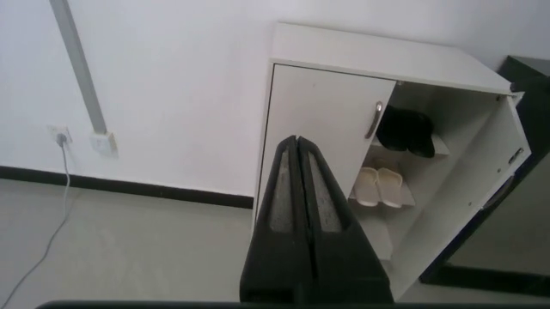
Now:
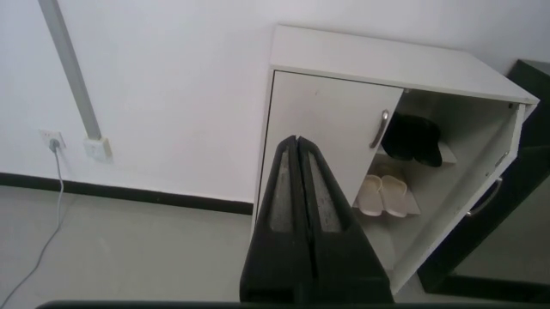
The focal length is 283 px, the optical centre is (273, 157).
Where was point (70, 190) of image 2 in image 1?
[76, 185]
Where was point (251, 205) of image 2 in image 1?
[251, 199]
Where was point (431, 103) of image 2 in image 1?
[426, 98]
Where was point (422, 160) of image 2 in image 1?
[416, 152]
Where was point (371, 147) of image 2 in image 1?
[366, 137]
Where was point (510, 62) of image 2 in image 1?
[500, 58]
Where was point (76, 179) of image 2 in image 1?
[82, 174]
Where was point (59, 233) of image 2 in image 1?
[66, 226]
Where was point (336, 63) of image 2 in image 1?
[332, 58]
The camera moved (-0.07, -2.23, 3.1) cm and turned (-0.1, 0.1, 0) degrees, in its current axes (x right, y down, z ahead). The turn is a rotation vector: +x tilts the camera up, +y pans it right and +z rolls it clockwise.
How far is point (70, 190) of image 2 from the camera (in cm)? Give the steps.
In image 1: (76, 185)
Lens distortion: small
Without the rotation = (76, 185) rotated by (0.1, -0.1, 0) degrees = (75, 185)
Parallax in x = 75 - 70 = 5 px, too small to triangulate
Estimated depth ~ 112.0 cm
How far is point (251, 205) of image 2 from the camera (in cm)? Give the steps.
In image 1: (251, 199)
Lens distortion: small
Without the rotation = (251, 199) rotated by (0.1, -0.1, 0) degrees = (251, 199)
Parallax in y = 199 - 205 = -6 px, too small to triangulate
Estimated depth ~ 111.5 cm
